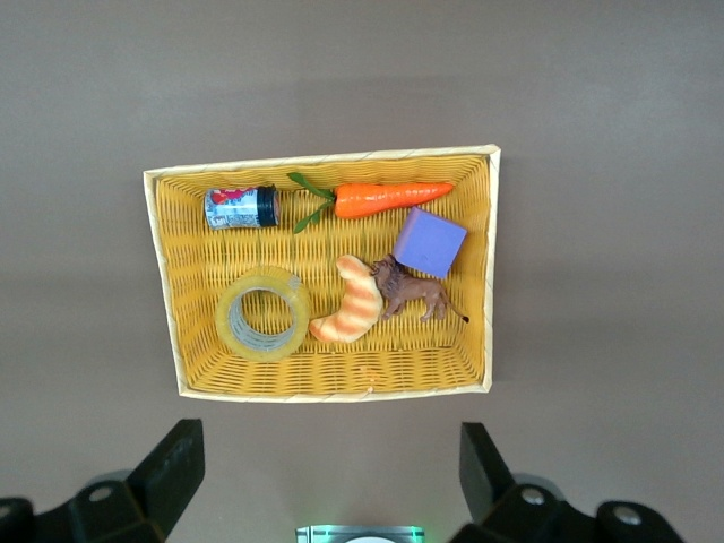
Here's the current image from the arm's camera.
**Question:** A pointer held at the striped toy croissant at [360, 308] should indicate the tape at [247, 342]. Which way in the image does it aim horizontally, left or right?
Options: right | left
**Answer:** left

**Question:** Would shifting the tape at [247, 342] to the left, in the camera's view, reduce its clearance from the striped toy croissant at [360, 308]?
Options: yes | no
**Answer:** no

